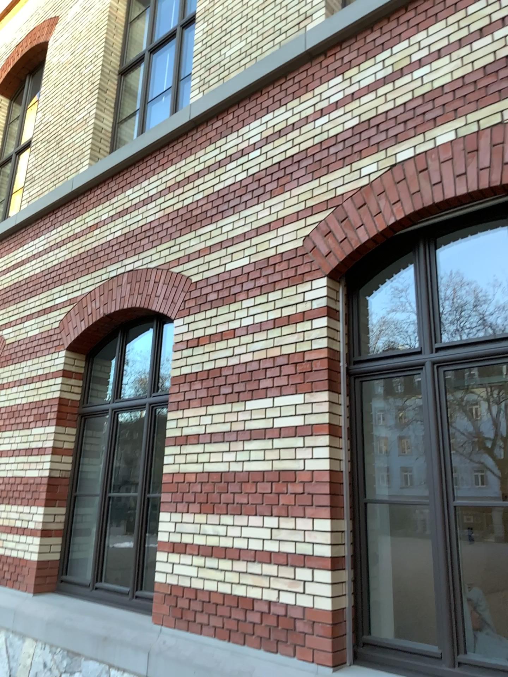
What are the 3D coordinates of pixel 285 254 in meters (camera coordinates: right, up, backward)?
(0.24, 0.56, -4.06)

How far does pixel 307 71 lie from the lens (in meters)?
4.38

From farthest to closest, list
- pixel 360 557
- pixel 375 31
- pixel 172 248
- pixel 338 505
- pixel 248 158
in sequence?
pixel 172 248 > pixel 248 158 > pixel 375 31 > pixel 360 557 > pixel 338 505

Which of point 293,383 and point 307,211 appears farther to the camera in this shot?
point 307,211

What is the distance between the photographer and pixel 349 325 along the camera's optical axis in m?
4.12

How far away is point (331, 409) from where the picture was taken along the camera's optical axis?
3.56m

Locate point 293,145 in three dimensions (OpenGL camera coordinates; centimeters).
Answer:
(31, 142, -430)

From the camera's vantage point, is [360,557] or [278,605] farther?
[360,557]

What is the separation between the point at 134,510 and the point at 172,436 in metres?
0.89

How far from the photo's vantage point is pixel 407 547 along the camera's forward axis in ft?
12.5

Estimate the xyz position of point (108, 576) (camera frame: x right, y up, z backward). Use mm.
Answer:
(-1229, -2088, -4777)

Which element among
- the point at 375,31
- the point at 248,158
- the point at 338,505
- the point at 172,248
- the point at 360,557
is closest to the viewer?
the point at 338,505

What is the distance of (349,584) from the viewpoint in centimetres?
332

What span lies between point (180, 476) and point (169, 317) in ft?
4.32

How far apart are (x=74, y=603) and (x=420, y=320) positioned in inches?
144

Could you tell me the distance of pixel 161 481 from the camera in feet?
14.3

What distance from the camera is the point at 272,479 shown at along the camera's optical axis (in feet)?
12.0

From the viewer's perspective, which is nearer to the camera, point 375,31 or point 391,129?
point 391,129

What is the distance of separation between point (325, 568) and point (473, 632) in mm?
1530

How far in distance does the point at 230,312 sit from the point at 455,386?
1.92 metres

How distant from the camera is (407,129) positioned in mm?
3619

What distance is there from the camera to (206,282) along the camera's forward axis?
454cm

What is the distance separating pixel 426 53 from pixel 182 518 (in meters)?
3.62
